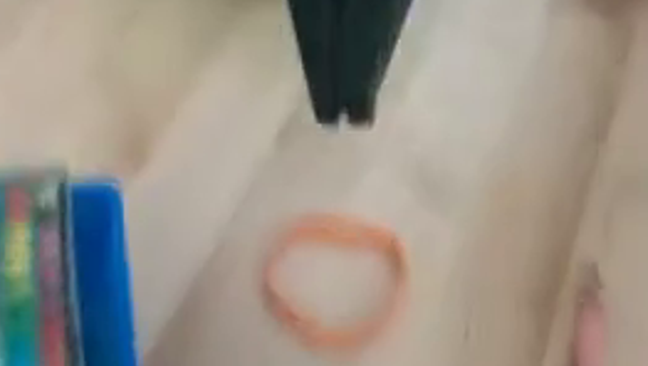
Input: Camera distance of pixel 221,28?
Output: Depth: 418 mm.
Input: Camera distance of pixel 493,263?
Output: Depth: 362 mm.
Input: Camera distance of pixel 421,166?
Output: Depth: 387 mm.
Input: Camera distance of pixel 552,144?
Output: Depth: 411 mm.
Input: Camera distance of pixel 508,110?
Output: Depth: 420 mm.
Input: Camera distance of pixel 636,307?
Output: Depth: 363 mm.
